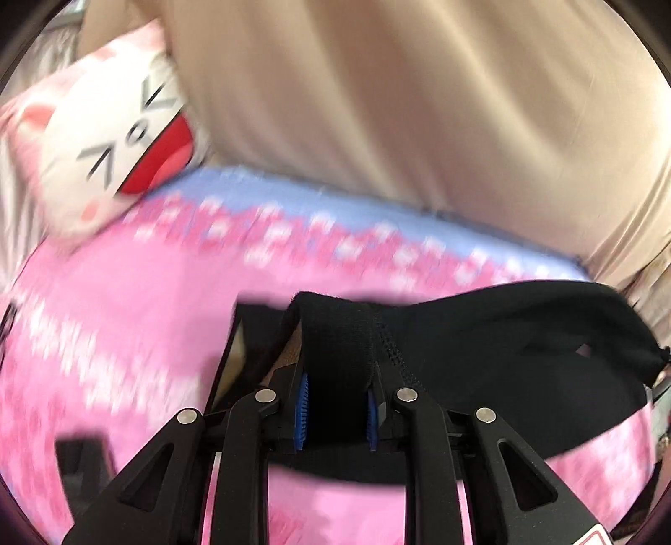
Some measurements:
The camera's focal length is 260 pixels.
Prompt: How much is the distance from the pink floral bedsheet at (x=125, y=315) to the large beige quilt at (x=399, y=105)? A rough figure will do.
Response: roughly 44 centimetres

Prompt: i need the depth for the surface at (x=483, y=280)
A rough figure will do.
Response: It's 39 centimetres away.

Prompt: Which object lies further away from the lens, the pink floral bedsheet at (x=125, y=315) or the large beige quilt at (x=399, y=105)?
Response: I'd go with the large beige quilt.

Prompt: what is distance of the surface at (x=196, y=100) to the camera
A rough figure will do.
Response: Estimated at 35 centimetres.

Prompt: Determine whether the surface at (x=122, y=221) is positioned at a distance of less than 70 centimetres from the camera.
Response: yes

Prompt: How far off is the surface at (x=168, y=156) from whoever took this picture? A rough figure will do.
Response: Estimated at 35 centimetres.

